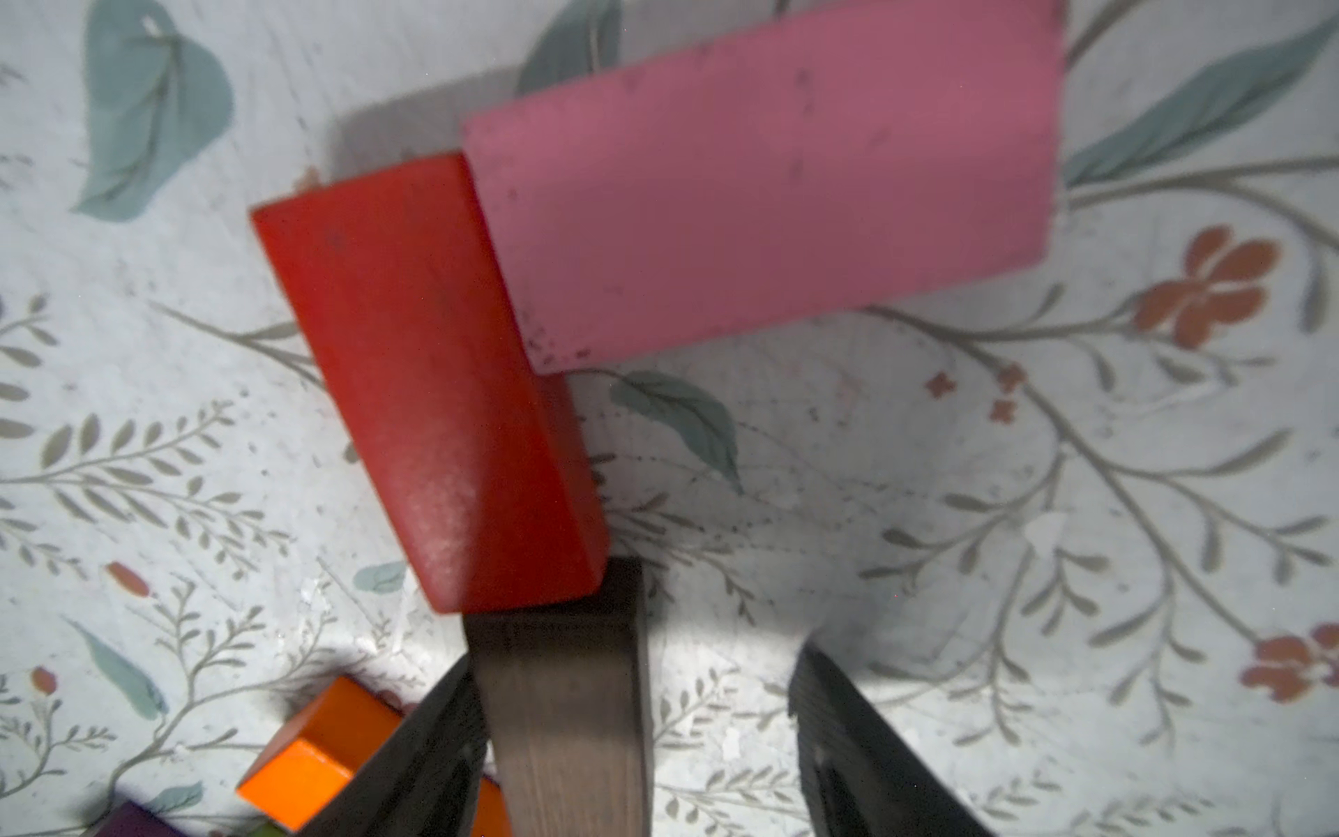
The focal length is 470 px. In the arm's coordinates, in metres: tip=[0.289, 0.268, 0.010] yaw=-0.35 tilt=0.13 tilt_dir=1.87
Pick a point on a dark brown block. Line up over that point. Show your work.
Dark brown block: at (572, 717)
Spot straight below the gripper: (653, 678)
Error right in the image ≈ -0.013 m
Error up in the image ≈ 0.005 m, ignoring height (the point only appears below the landing spot because of the viewpoint)
Image right, in the arm's axes = (cos(yaw), sin(yaw)) = (cos(-0.35), sin(-0.35)) = (0.939, -0.343)
Image up, in the arm's axes = (-sin(yaw), cos(yaw)) = (0.343, 0.939)
Move = error right × image right + error up × image up = -0.013 × (0.939, -0.343) + 0.005 × (0.343, 0.939) = (-0.010, 0.009) m
Target = tip + move = (0.289, 0.268) + (-0.010, 0.009) = (0.279, 0.277) m
Distance to move = √((-0.010)² + 0.009²) = 0.013 m
Lined up before the move (within 0.02 m)? 0.013 < 0.02, so yes
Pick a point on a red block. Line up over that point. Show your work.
Red block: at (434, 384)
Spot straight below the gripper: (653, 678)
Error right in the image ≈ -0.029 m
Error up in the image ≈ 0.062 m
Image right, in the arm's axes = (cos(yaw), sin(yaw)) = (cos(-0.35), sin(-0.35)) = (0.939, -0.343)
Image up, in the arm's axes = (-sin(yaw), cos(yaw)) = (0.343, 0.939)
Move = error right × image right + error up × image up = -0.029 × (0.939, -0.343) + 0.062 × (0.343, 0.939) = (-0.006, 0.068) m
Target = tip + move = (0.289, 0.268) + (-0.006, 0.068) = (0.283, 0.336) m
Distance to move = √((-0.006)² + 0.068²) = 0.068 m
Lined up before the move (within 0.02 m)? 0.068 ≥ 0.02, so no
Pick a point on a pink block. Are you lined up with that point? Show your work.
Pink block: at (768, 189)
Spot straight below the gripper: (653, 678)
Error right in the image ≈ 0.013 m
Error up in the image ≈ 0.084 m
Image right, in the arm's axes = (cos(yaw), sin(yaw)) = (cos(-0.35), sin(-0.35)) = (0.939, -0.343)
Image up, in the arm's axes = (-sin(yaw), cos(yaw)) = (0.343, 0.939)
Move = error right × image right + error up × image up = 0.013 × (0.939, -0.343) + 0.084 × (0.343, 0.939) = (0.041, 0.074) m
Target = tip + move = (0.289, 0.268) + (0.041, 0.074) = (0.330, 0.342) m
Distance to move = √(0.041² + 0.074²) = 0.085 m
Lined up (within 0.02 m)? 0.085 ≥ 0.02, so no
